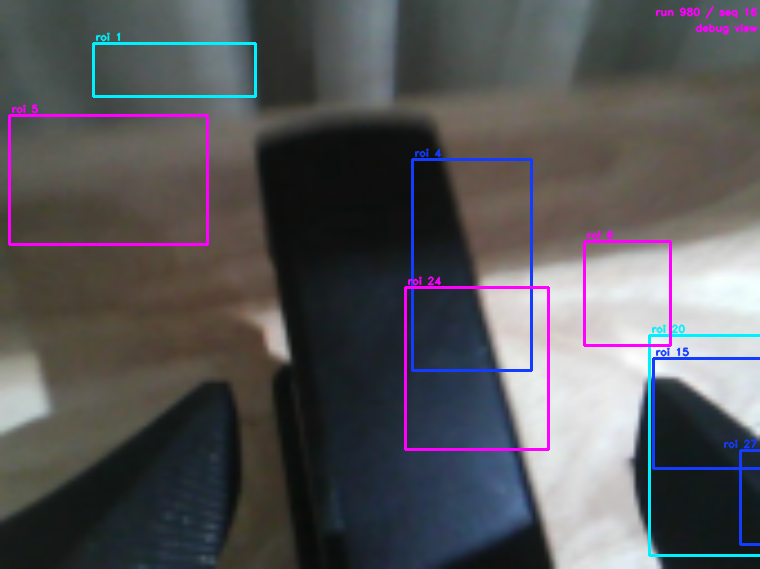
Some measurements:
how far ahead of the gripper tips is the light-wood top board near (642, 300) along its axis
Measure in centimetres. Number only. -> 11.0
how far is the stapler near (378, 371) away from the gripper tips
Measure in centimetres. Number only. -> 1.7
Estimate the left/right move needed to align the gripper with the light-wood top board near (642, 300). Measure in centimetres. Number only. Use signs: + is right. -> 6.9
